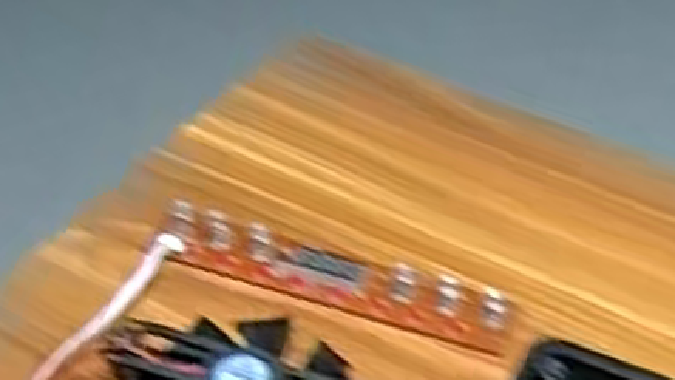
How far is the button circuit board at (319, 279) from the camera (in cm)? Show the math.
Endpoints: (164, 226), (510, 325)
True span ≈ 19.1 cm
Span in the image = sqrt((510 - 164)^2 + (325 - 226)^2) = 360 px
Focal length ≈ 1220 px
Distance from the camera = focal length * true span / span in the image = 1220 * 19.1 / 360 = 64.7 cm
